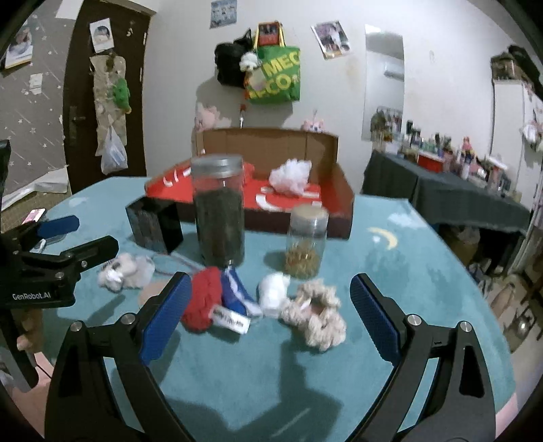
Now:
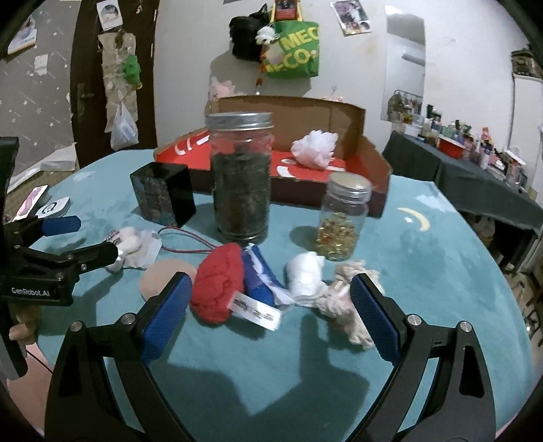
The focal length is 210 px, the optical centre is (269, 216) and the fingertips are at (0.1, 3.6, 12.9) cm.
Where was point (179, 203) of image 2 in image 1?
[168, 232]
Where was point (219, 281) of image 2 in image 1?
[202, 296]
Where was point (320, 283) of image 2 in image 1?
[284, 298]
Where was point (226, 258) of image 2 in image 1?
[208, 278]
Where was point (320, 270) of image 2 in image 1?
[286, 288]
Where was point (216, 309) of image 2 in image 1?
[199, 318]
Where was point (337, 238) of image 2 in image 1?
[301, 261]
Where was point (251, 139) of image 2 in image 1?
[226, 181]
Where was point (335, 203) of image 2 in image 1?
[297, 233]
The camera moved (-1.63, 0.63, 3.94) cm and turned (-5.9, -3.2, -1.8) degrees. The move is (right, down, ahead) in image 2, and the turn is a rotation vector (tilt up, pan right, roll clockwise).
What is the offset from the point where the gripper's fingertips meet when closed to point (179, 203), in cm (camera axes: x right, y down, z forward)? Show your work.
Same point in image 1: (168, 232)
Lens distortion: small
With the camera's turn undone = (168, 232) rotated by (5.9, 3.2, 1.8) degrees = (182, 207)
Parallax in y = 207 - 203 = 4 px, too small to triangulate
Depth by eye ≈ 22.2 cm
Right of the camera ≈ -10.3 cm
Down from the camera ≈ -1.6 cm
From the fingertips = (right, down, depth) - fingertips = (-10.3, -1.6, 22.2) - (0.1, 3.6, 12.9) = (-10.4, -5.2, 9.3) cm
Would the fingertips close on that exact spot? no
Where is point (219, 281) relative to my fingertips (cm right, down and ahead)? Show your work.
Same point in image 1: (202, 296)
Lens distortion: too large to triangulate
Depth by eye ≈ 13.0 cm
Right of the camera ≈ -3.3 cm
Down from the camera ≈ 4.2 cm
From the fingertips = (right, down, depth) - fingertips = (-3.3, 4.2, 13.0) - (0.1, 3.6, 12.9) = (-3.4, 0.6, 0.1) cm
Would the fingertips close on that exact spot? maybe
